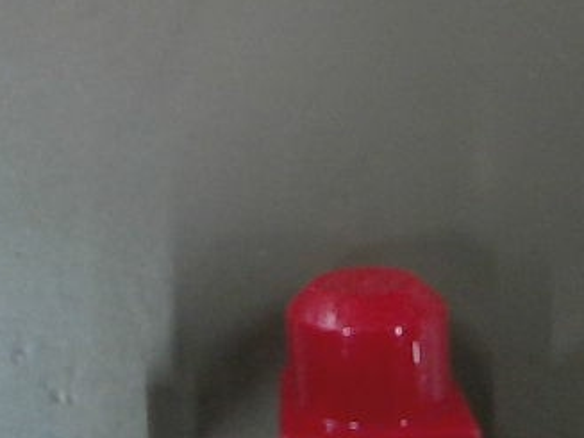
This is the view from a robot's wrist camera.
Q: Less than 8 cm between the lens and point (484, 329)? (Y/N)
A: N.
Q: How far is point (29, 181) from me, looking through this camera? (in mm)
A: Roughly 153 mm.
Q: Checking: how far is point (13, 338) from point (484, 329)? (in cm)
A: Roughly 9.0 cm.
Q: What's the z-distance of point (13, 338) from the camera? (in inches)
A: 6.3 in, roughly.
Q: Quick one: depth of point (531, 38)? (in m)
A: Looks like 0.149 m.
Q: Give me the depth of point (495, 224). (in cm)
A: The camera is 15.5 cm from point (495, 224).
